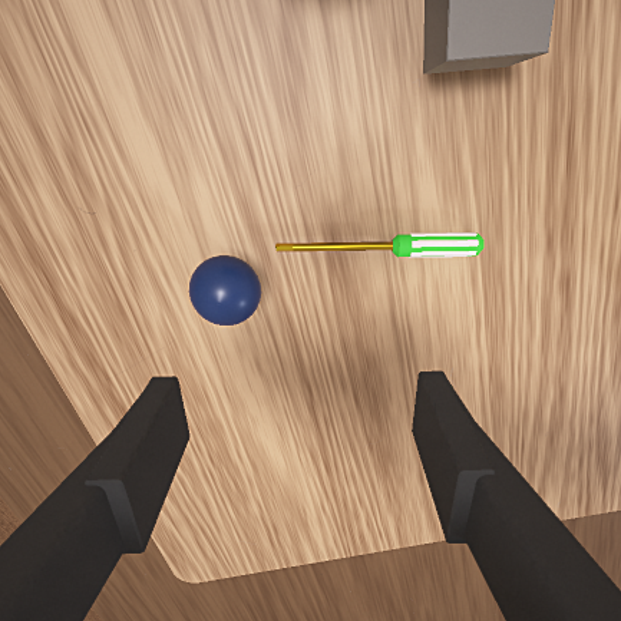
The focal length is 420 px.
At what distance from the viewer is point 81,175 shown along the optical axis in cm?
23.8

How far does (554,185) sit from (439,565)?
333 mm

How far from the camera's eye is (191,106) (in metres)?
0.225

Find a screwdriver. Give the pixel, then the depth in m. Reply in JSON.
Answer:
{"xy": [405, 245], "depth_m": 0.237}

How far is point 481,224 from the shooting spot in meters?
0.245

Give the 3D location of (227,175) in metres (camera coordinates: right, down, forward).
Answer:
(-0.045, -0.073, 0.237)

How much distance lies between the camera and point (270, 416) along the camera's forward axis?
0.298 metres

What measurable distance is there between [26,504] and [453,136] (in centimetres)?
40.7

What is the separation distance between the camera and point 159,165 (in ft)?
0.774

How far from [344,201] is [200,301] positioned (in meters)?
0.098

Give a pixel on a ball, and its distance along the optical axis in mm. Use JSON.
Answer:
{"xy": [224, 290], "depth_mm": 221}

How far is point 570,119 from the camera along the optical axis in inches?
8.79

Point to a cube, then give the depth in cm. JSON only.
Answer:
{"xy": [488, 3], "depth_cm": 17.1}

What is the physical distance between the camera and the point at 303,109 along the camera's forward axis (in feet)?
0.736

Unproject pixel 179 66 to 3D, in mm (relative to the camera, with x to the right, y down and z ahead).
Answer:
(-63, -119, 219)

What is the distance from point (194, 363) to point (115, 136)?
13.8 cm

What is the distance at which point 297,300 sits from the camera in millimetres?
264
